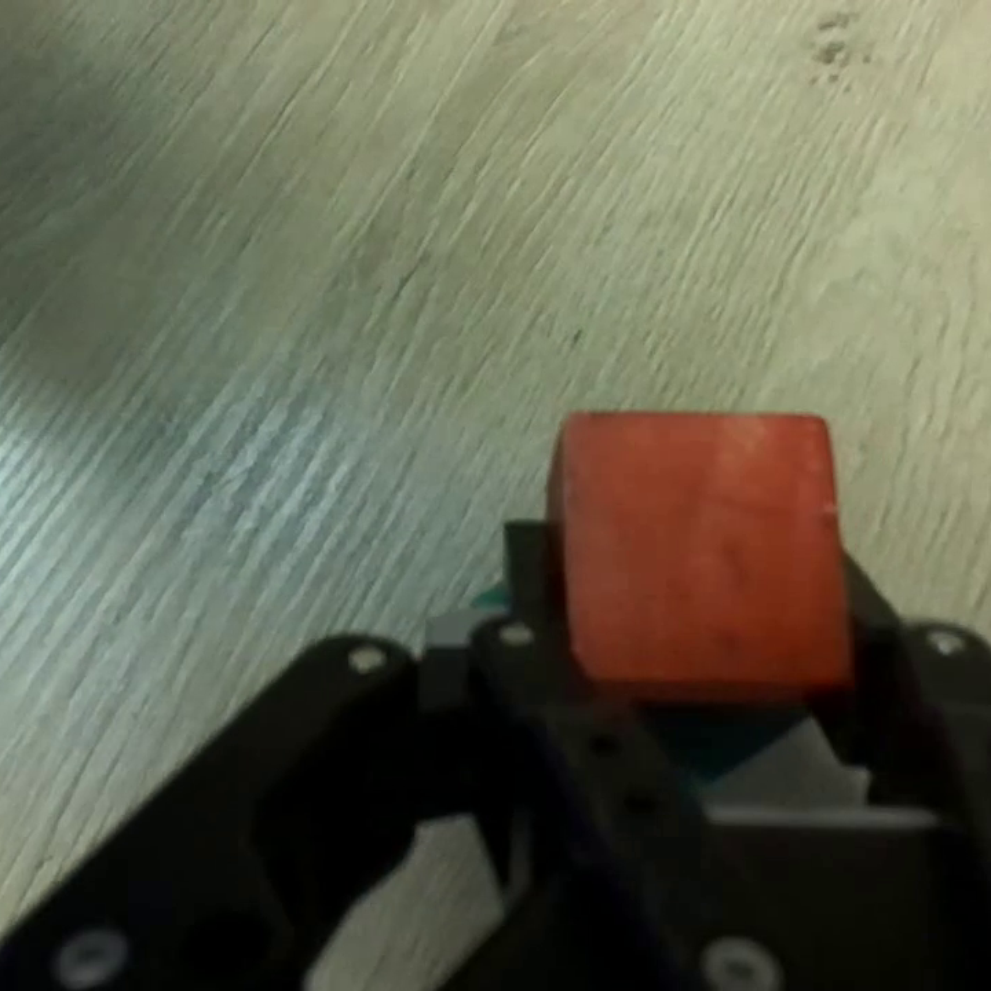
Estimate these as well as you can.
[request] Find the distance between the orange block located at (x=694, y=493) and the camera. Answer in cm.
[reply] Looks like 14.7 cm.
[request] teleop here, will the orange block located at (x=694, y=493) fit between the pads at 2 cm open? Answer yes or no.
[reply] no
